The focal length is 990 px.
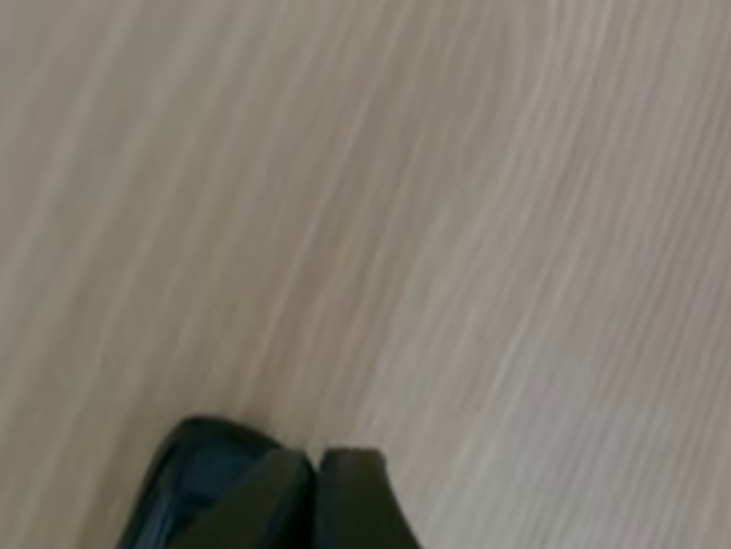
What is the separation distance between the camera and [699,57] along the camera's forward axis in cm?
30.6

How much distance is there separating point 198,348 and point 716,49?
7.38 inches

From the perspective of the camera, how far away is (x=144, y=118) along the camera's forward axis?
0.27 m

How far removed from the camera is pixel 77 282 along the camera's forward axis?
254 millimetres

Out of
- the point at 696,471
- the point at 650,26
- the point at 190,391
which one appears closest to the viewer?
the point at 190,391

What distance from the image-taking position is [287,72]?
0.914ft

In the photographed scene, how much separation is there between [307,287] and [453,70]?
0.261 ft

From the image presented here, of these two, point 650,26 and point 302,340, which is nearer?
point 302,340

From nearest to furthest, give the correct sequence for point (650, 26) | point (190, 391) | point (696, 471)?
point (190, 391) < point (696, 471) < point (650, 26)

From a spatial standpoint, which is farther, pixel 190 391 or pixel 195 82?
pixel 195 82

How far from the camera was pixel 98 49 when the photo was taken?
0.27 m

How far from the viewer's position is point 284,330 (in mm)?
260

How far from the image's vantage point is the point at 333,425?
0.842 ft

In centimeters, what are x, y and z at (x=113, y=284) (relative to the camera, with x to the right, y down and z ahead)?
(-6.3, 0.2, 25.5)

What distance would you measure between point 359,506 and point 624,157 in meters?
0.21

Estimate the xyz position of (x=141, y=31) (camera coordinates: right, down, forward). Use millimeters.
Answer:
(-61, -67, 273)

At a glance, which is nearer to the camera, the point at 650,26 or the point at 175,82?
the point at 175,82

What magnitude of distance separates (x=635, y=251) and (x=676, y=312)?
2.1 cm

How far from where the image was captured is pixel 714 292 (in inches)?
11.30

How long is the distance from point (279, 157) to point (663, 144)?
11.7cm

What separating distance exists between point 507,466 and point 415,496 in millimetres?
26

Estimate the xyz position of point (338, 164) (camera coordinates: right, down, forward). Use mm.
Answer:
(-7, -31, 275)

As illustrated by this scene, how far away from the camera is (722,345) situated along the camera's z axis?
28.3 centimetres
